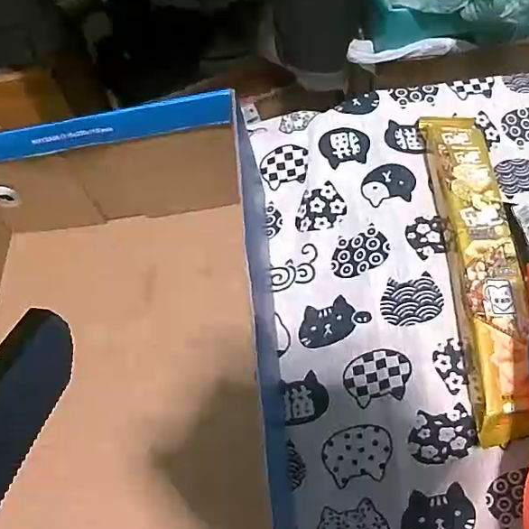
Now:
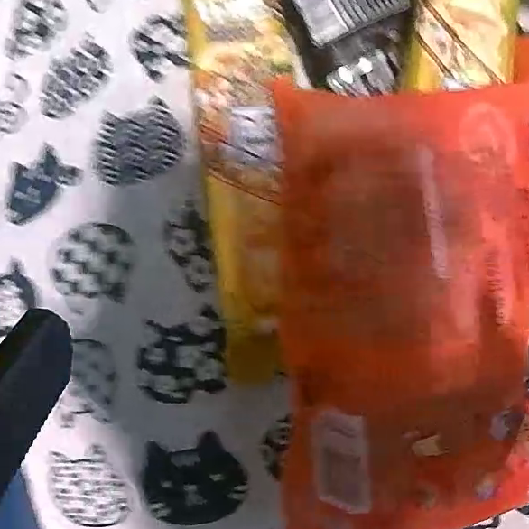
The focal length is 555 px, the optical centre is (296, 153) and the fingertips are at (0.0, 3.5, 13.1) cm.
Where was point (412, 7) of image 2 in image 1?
out of view
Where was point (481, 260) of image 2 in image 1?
out of view
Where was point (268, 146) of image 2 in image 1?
[507, 303]
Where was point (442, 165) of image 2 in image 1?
out of view
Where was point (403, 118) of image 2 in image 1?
out of view
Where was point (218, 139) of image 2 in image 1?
[482, 298]
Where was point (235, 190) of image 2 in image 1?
[491, 328]
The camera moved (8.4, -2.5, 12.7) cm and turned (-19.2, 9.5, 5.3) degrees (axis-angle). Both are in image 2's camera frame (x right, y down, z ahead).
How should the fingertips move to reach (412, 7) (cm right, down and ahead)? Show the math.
In image 1: out of view, so can't triangulate
Depth ≈ 20.8 cm
Right of the camera ≈ 4.5 cm
Down from the camera ≈ -5.7 cm
Offset = (right, down, depth) - fingertips = (4.5, -5.7, 20.8) - (0.0, 3.5, 13.1) = (4.5, -9.2, 7.7) cm
Between the fingers? no
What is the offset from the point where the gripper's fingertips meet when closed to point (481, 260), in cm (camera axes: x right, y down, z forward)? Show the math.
In image 1: out of view, so can't triangulate
Depth ≈ 14.8 cm
Right of the camera ≈ 5.2 cm
Down from the camera ≈ 3.0 cm
Offset = (right, down, depth) - fingertips = (5.2, 3.0, 14.8) - (0.0, 3.5, 13.1) = (5.2, -0.5, 1.7) cm
Between the fingers? no
